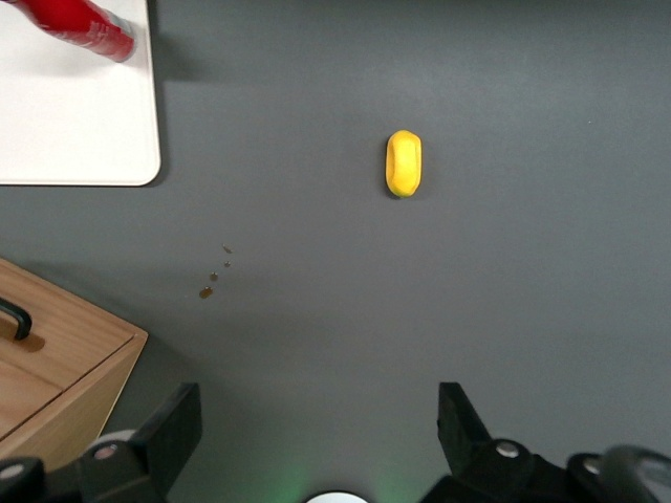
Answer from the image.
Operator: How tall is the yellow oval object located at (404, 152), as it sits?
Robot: 0.047 meters.
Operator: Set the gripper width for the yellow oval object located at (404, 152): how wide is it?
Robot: 0.043 meters.
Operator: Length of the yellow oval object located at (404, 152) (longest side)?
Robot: 0.081 meters.
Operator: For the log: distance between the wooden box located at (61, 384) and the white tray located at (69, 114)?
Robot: 0.340 meters.
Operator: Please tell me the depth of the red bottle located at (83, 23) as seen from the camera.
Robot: 0.407 meters.
